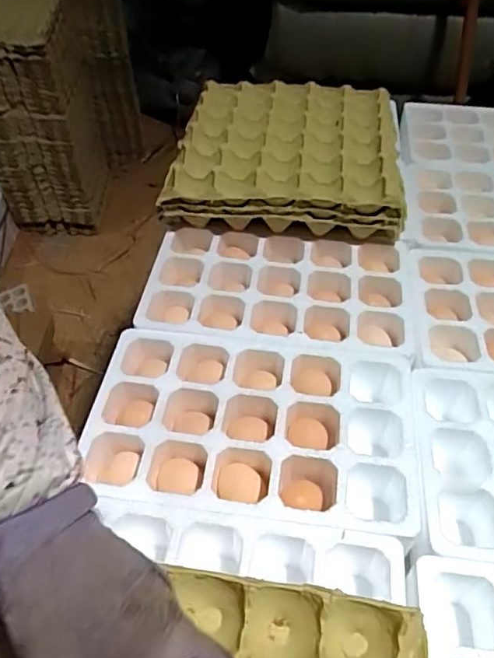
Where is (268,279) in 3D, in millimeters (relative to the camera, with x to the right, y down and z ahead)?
(25, -58, 637)

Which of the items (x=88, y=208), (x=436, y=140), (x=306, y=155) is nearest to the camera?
(x=306, y=155)

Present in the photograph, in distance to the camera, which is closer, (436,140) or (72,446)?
(72,446)

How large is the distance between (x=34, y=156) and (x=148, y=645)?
64.14 inches

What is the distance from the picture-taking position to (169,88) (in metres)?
1.849

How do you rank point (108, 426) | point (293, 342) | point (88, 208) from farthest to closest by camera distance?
point (88, 208) → point (293, 342) → point (108, 426)

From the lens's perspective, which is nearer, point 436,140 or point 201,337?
point 201,337

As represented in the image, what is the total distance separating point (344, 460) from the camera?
0.472 m

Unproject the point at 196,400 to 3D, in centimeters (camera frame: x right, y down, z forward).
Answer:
(-4.9, 7.0, 52.7)

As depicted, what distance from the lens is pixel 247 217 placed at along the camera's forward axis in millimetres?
636

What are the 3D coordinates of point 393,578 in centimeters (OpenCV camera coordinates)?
(11.2, 19.1, 41.6)

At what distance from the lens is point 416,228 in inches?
26.33

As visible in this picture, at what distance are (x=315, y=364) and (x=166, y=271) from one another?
0.703 ft

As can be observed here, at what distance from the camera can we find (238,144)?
0.690 m

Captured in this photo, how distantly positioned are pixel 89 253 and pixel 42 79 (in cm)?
65.1

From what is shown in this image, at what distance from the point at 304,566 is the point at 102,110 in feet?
5.875

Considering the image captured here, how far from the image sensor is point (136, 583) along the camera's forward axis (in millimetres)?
274

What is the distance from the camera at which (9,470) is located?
27.7cm

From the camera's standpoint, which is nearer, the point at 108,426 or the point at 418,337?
the point at 108,426

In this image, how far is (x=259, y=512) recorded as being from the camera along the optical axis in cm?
44.0

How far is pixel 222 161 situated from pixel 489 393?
15.90 inches

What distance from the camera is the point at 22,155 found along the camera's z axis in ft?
5.297
